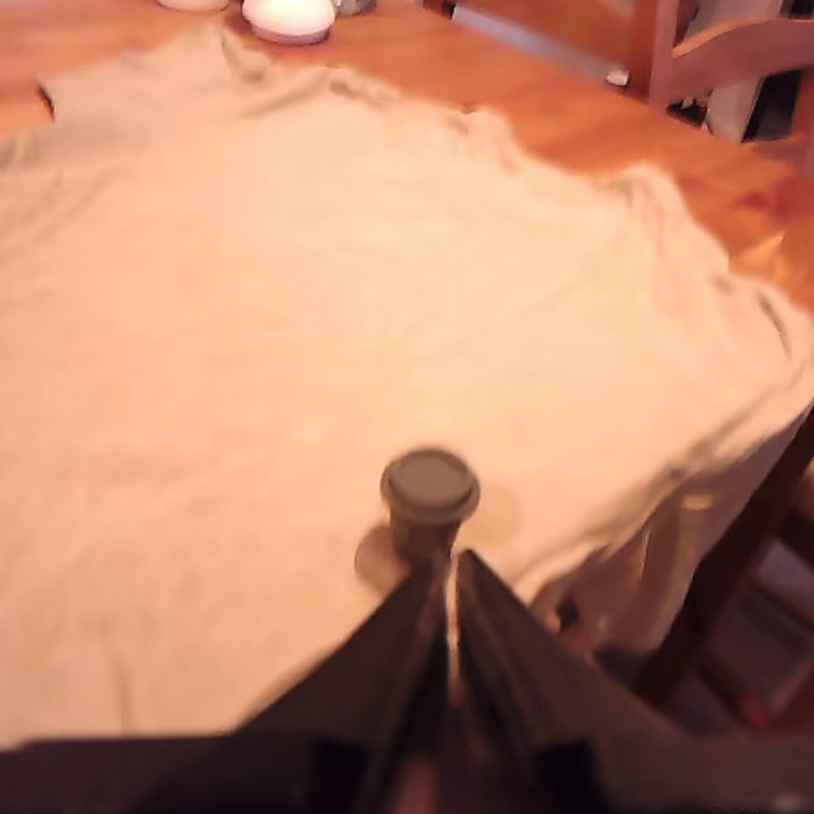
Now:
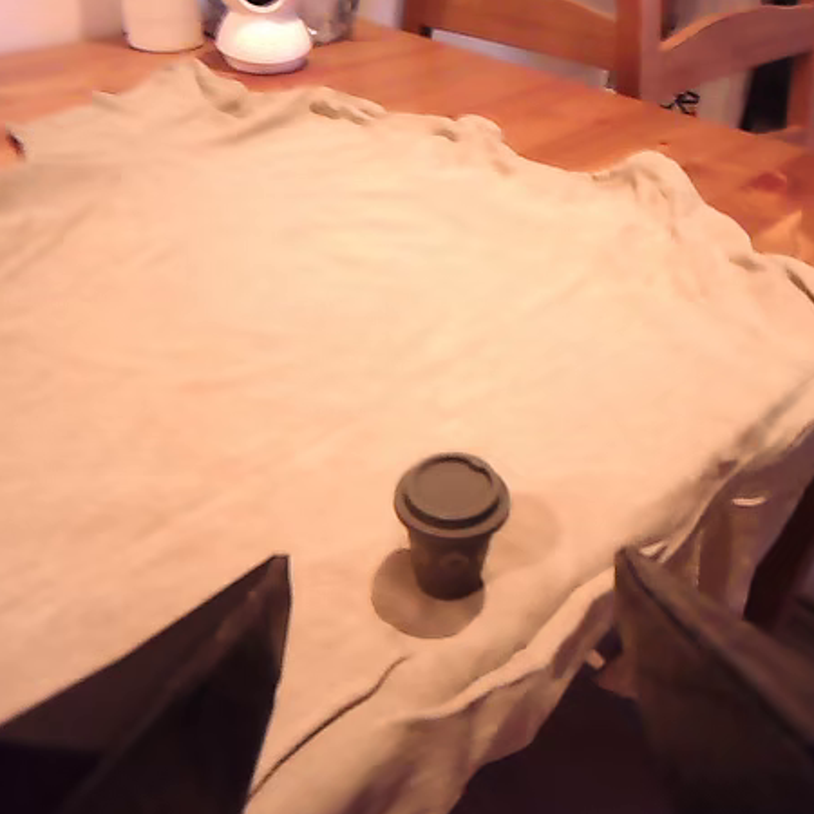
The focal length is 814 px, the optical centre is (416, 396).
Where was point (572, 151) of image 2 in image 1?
[576, 152]
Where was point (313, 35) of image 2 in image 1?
[338, 6]
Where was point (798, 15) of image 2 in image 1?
[811, 29]
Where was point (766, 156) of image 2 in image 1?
[759, 175]
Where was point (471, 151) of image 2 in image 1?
[479, 145]
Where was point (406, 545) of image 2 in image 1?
[387, 523]
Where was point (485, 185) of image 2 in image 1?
[491, 181]
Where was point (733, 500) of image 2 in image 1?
[681, 503]
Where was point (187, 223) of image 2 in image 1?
[208, 195]
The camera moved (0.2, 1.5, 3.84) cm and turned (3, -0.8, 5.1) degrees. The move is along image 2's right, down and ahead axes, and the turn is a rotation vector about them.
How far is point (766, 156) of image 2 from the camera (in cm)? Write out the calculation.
Match in image 1: (759, 175)
Lens distortion: small
Corrected for the turn = (759, 175) rotated by (-3, 0.8, -5.1) degrees = (749, 189)
Shift in y = 189 - 156 = 33 px
Pixels from centre = 189 - 396 = -207 px
Depth = (focal length · move down - pixels from centre · move ahead) / shift = (814 · 1.5 - (-207) · 3.84) / 33 = (1221 - (-794.88)) / 33 = 2015.88 / 33 = 61.1 cm
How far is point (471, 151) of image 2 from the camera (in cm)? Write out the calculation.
Match in image 1: (479, 145)
Lens distortion: small
Corrected for the turn = (479, 145) rotated by (-3, 0.8, -5.1) degrees = (469, 186)
Shift in y = 186 - 151 = 35 px
Pixels from centre = 186 - 396 = -210 px
Depth = (focal length · move down - pixels from centre · move ahead) / shift = (814 · 1.5 - (-210) · 3.84) / 35 = (1221 - (-806.4)) / 35 = 2027.4 / 35 = 57.9 cm
